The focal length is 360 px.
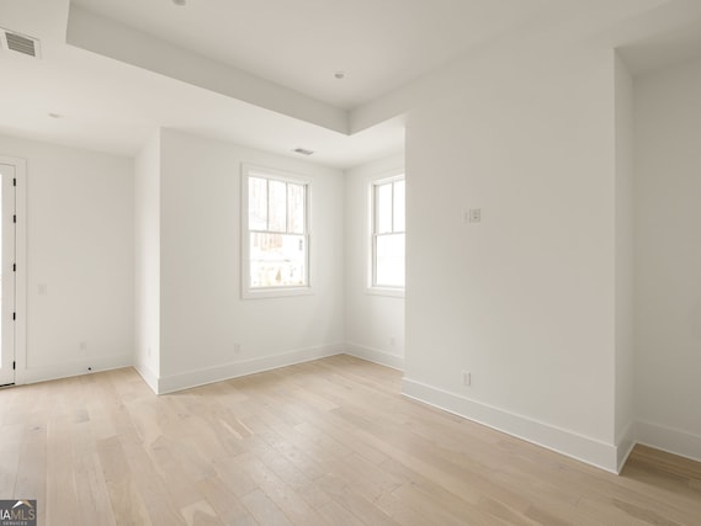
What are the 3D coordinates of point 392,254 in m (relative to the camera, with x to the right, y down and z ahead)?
(0.57, -0.12, 4.92)

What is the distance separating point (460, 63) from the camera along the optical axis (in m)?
3.09

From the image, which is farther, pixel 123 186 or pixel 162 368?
pixel 123 186

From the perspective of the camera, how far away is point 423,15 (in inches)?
101

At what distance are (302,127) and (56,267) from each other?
340cm

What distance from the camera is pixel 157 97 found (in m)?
3.14

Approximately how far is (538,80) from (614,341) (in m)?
1.94

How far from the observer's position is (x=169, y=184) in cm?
387

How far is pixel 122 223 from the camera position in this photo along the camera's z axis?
15.6 feet

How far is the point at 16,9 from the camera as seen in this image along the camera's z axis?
207 centimetres

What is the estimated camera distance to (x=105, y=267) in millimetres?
4657

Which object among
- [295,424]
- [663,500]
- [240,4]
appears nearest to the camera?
[663,500]

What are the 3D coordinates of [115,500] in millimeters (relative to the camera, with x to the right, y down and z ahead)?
(-1350, 1365, 2079)

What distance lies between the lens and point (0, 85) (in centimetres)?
293

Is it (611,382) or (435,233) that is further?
(435,233)

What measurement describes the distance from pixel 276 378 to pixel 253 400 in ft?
2.32

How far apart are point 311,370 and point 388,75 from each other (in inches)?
136

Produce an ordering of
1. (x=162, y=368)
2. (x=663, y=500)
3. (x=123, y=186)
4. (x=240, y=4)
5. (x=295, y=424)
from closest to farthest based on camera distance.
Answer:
(x=663, y=500) < (x=240, y=4) < (x=295, y=424) < (x=162, y=368) < (x=123, y=186)

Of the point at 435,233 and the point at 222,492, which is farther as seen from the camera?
the point at 435,233

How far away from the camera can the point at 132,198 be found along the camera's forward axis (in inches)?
191

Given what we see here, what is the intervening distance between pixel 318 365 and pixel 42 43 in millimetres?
4057

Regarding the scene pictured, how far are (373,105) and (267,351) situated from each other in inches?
127

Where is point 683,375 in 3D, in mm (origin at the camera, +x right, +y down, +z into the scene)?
(2381, 803, 2574)
